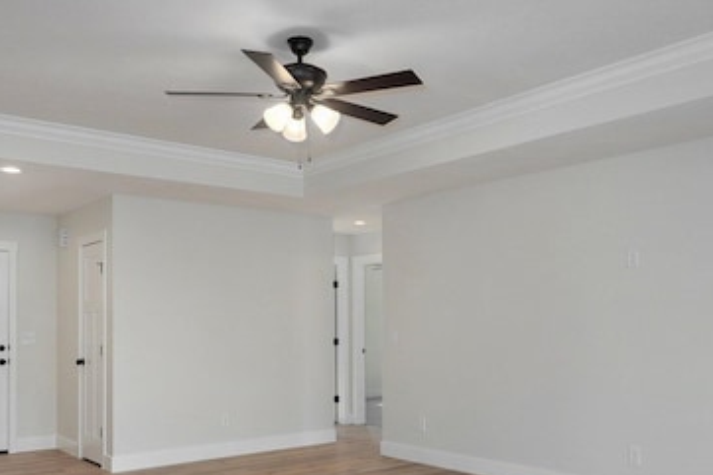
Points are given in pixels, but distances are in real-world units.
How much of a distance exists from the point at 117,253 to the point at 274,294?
65.9 inches

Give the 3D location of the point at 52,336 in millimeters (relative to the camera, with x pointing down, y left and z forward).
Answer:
(1057, 3235, 7689)

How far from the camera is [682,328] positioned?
4762mm

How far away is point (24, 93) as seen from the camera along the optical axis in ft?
15.3

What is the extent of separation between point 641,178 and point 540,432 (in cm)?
206

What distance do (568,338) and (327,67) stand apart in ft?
8.98

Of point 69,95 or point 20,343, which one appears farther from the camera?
point 20,343

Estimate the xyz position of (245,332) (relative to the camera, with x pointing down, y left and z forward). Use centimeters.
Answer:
(95, 111, 721)

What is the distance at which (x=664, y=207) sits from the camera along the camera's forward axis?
16.2 ft

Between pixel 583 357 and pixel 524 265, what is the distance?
0.89m

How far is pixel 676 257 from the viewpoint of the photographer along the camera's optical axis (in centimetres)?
484

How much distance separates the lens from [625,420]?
5.01 meters

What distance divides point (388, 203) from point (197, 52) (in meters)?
3.33

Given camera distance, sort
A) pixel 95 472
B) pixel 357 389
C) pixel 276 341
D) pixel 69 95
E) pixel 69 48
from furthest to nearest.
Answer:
pixel 357 389 > pixel 276 341 > pixel 95 472 > pixel 69 95 > pixel 69 48

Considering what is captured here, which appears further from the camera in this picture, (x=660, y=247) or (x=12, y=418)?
(x=12, y=418)

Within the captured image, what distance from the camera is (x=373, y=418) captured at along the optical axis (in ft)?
31.4

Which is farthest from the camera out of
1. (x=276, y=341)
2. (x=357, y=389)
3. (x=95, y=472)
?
(x=357, y=389)

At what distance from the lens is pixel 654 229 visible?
4.98 m

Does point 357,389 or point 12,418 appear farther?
point 357,389

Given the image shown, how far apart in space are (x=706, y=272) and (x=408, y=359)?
2.92 metres

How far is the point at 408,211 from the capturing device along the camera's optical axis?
22.7 ft

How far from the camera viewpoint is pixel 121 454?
6281 mm

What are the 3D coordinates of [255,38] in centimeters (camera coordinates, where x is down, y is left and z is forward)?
(-101, 52, 383)
